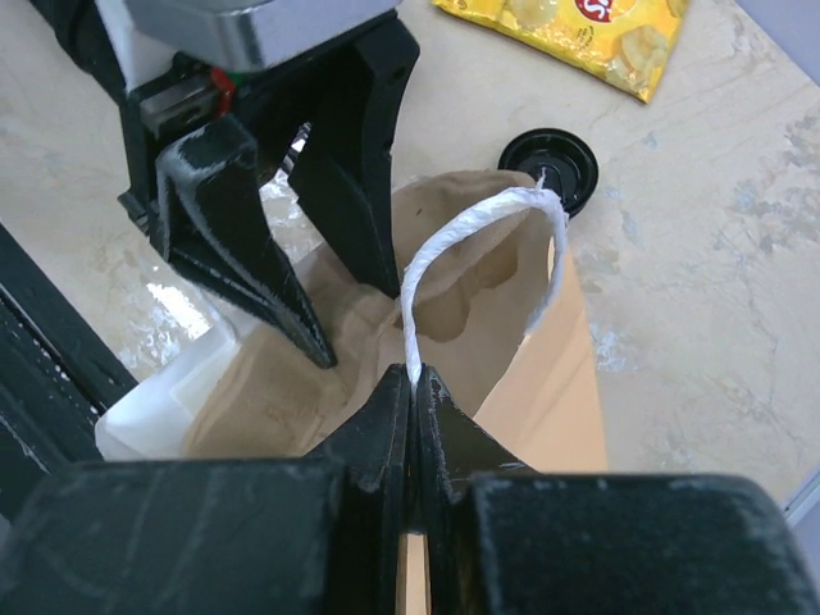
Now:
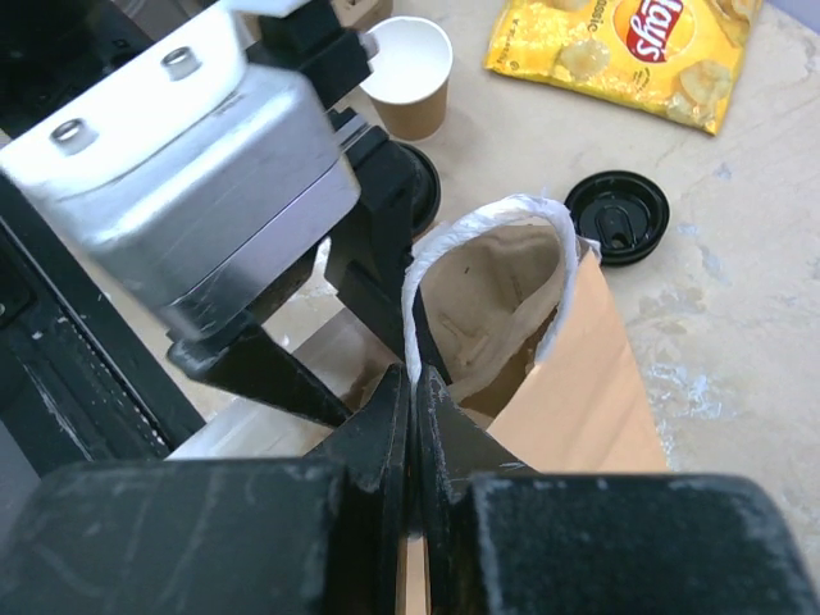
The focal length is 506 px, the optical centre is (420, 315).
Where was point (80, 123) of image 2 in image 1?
moved
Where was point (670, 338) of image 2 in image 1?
[587, 297]
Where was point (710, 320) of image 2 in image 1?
[623, 282]
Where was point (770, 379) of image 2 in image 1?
[668, 339]
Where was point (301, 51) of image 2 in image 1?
moved
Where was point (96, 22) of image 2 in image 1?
out of view
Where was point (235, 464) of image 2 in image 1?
on the gripper
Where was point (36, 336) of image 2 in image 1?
out of view
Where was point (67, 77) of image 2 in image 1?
out of view
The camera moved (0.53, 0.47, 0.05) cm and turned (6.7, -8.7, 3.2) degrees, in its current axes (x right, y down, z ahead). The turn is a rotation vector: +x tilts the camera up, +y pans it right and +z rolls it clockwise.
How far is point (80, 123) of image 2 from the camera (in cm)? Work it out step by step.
In image 1: it moved, so can't triangulate
Depth ≈ 7.0 cm
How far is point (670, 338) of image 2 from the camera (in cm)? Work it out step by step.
In image 1: (587, 297)
Lens distortion: small
With the camera's turn undone = (587, 297) rotated by (-6.7, 8.7, -3.2) degrees = (678, 345)
Disparity in x = 678 − 670 = 8 px, too small to triangulate
Depth ≈ 45.1 cm
